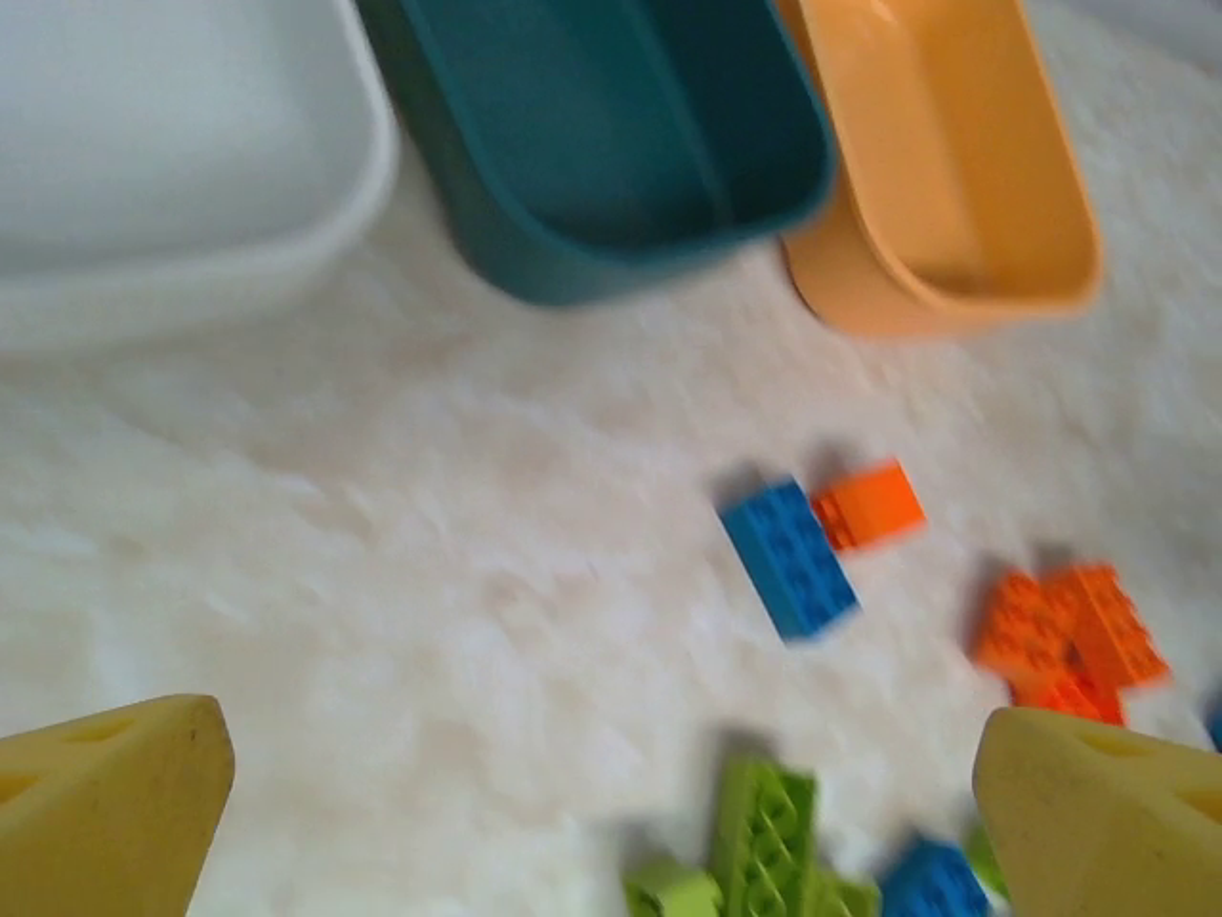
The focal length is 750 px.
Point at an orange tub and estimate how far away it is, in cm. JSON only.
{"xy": [953, 176], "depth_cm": 43.6}
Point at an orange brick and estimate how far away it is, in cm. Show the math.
Position in the image: (869, 505)
Endpoints: (852, 473), (883, 545)
Span in the image = √((883 − 852)² + (545 − 473)²) = 78 px
True span ≈ 3.4 cm
Distance from the camera = focal length × true span / span in the image = 750 × 3.4 / 78 = 32.7 cm
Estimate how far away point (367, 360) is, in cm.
28.0
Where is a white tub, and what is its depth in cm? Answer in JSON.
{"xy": [163, 182], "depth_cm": 26.3}
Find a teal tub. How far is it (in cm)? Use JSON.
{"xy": [596, 140], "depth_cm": 34.3}
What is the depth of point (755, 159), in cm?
34.4
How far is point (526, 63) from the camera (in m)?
0.339
